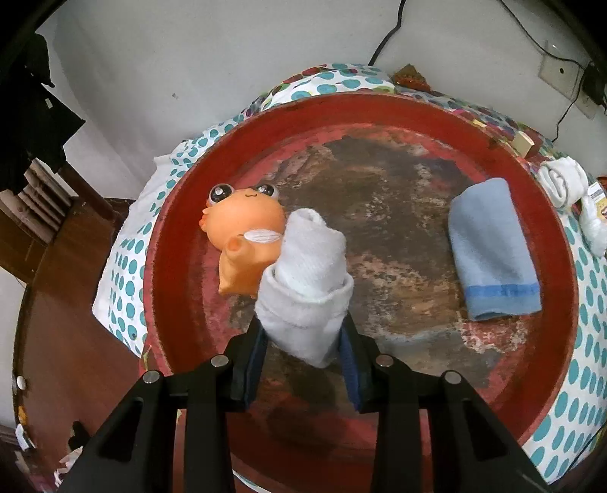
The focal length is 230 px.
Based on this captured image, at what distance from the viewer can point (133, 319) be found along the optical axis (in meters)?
0.288

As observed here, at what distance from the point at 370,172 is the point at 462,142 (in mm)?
120

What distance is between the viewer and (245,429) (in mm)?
103

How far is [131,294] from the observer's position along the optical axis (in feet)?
0.970

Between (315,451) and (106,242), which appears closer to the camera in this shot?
(315,451)

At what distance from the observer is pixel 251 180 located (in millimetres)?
202

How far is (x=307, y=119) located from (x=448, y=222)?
0.558ft

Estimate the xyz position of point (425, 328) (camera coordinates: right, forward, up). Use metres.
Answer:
(0.077, 0.128, -0.045)

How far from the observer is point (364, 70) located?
0.258 m

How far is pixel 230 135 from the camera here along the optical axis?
0.602 ft

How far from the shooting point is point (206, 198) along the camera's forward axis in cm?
18.4

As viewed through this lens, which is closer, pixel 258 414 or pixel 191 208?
pixel 258 414

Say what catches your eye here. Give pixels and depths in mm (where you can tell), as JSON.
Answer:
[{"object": "orange rubber toy", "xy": [244, 236]}, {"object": "folded blue cloth", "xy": [492, 251], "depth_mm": 114}, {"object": "rolled white sock", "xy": [305, 282], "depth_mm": 90}, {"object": "round red tray", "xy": [379, 110], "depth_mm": 207}, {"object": "polka-dot cover", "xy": [125, 261], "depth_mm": 319}]

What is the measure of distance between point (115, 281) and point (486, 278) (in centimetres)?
50.7

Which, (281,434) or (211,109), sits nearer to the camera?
(281,434)

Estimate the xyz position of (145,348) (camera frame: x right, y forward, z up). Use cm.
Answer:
(-12.5, 14.5, -7.2)

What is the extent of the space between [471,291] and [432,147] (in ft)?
0.531

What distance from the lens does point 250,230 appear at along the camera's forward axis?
126 mm
